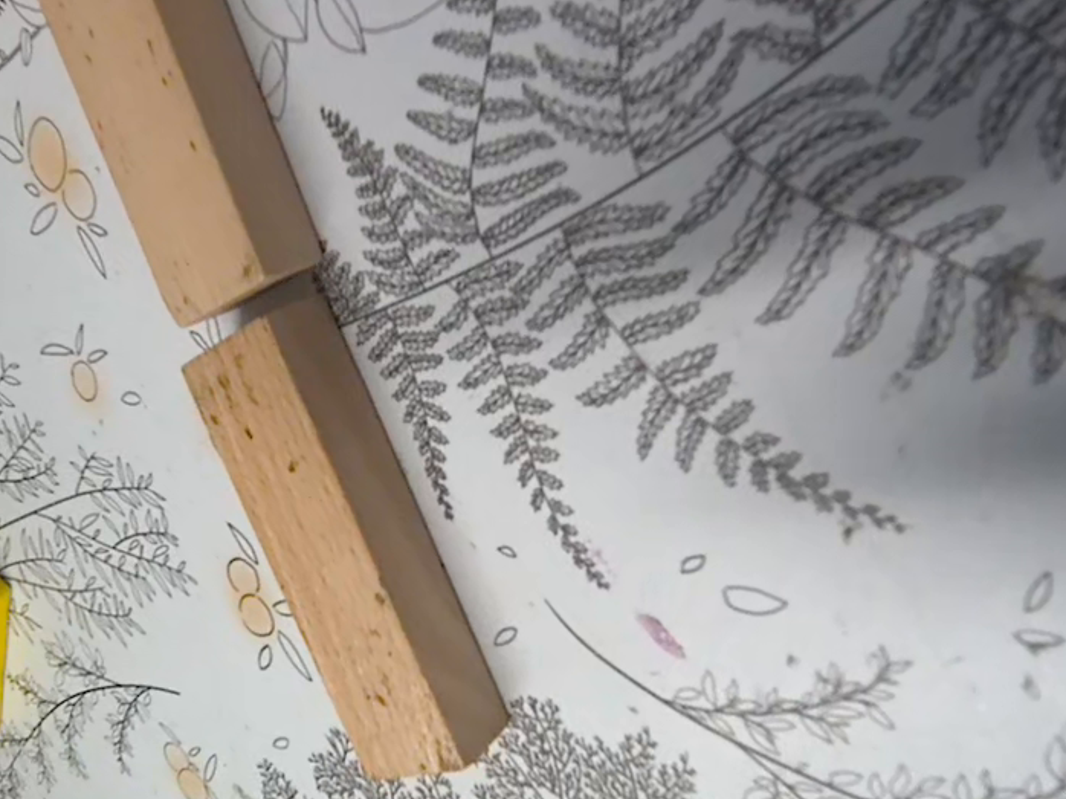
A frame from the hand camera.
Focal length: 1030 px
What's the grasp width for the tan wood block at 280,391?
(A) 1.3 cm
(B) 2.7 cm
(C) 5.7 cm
(B)
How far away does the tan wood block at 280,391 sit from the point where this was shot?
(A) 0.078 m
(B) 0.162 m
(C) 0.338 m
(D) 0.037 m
(B)
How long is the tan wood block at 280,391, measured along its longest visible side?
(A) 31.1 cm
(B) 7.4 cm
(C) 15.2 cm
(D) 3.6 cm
(B)
